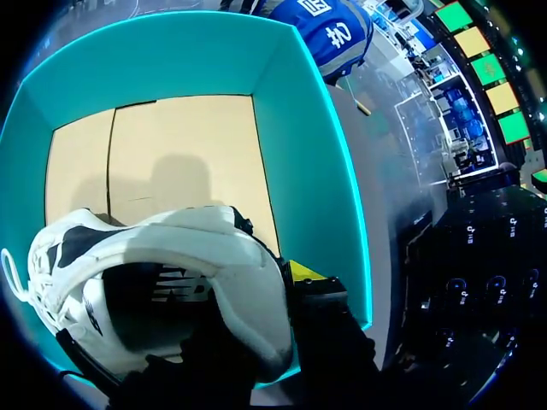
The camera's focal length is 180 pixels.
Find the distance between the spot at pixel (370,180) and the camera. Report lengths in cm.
Looks like 34.6 cm.
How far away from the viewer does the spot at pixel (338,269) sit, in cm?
13.2 cm from the camera.
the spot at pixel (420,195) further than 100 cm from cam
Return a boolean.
True
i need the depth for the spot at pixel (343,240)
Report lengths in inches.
4.9 in from the camera.
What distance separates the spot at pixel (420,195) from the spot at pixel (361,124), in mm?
Around 2711 mm.
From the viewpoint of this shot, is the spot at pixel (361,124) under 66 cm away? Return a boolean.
True
